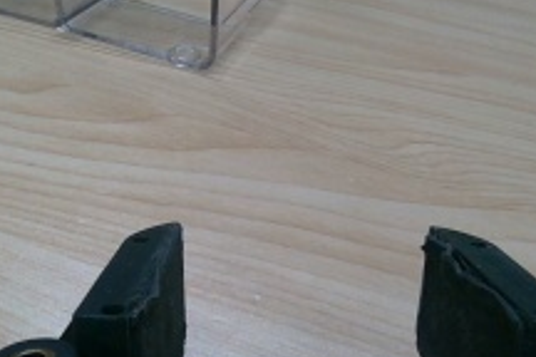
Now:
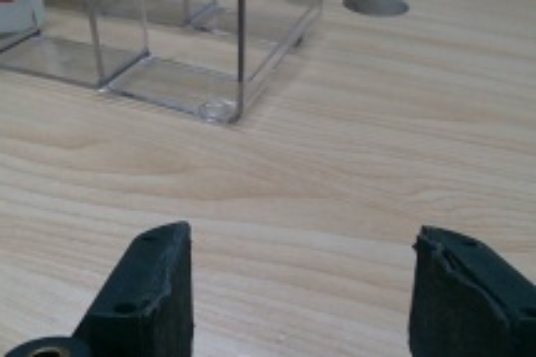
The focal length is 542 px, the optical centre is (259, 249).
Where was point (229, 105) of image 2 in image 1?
[201, 50]
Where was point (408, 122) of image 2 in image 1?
[391, 73]
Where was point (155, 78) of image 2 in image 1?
[120, 18]
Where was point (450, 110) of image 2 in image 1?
[434, 62]
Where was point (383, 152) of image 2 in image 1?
[365, 104]
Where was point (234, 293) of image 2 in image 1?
[206, 251]
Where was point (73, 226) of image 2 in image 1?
[27, 177]
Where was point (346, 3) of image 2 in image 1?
out of view
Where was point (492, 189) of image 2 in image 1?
[478, 145]
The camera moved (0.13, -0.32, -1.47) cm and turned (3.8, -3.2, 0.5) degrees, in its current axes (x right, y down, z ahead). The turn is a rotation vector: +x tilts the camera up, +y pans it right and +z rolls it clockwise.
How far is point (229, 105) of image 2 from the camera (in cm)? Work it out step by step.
In image 1: (201, 50)
Lens distortion: small
Without the rotation = (201, 50) rotated by (-3.8, 3.2, -0.5) degrees = (231, 91)
Parallax in y = 91 - 105 = -14 px
Pixels from centre = 91 - 249 = -158 px
Depth = (focal length * move down - pixels from centre * move ahead) / parallax = (542 * (-0.32) - (-158) * (-1.47)) / (-14) = (-173.44 - 232.26) / (-14) = -405.7 / (-14) = 29.0 cm
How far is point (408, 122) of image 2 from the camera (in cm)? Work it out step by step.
In image 1: (391, 73)
Lens distortion: small
Without the rotation = (391, 73) rotated by (-3.8, 3.2, -0.5) degrees = (419, 108)
Parallax in y = 108 - 122 = -14 px
Pixels from centre = 108 - 249 = -141 px
Depth = (focal length * move down - pixels from centre * move ahead) / parallax = (542 * (-0.32) - (-141) * (-1.47)) / (-14) = (-173.44 - 207.27) / (-14) = -380.71 / (-14) = 27.2 cm
